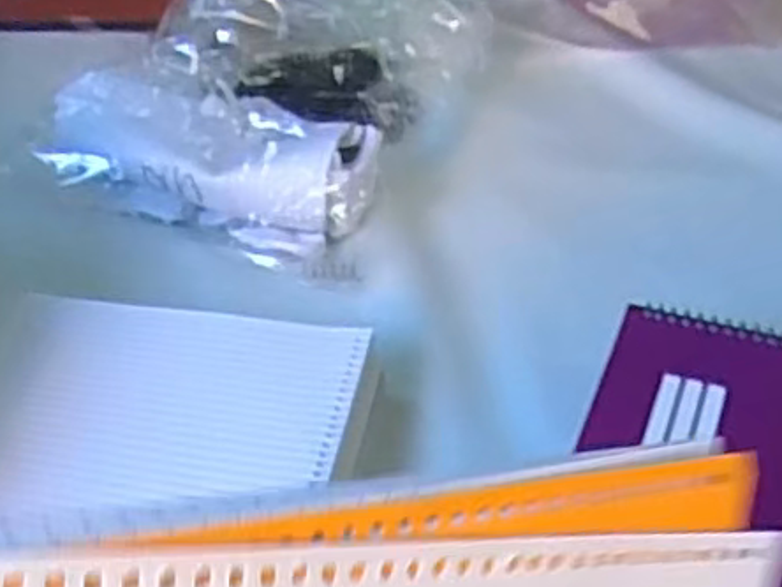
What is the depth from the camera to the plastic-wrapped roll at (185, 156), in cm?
66.0
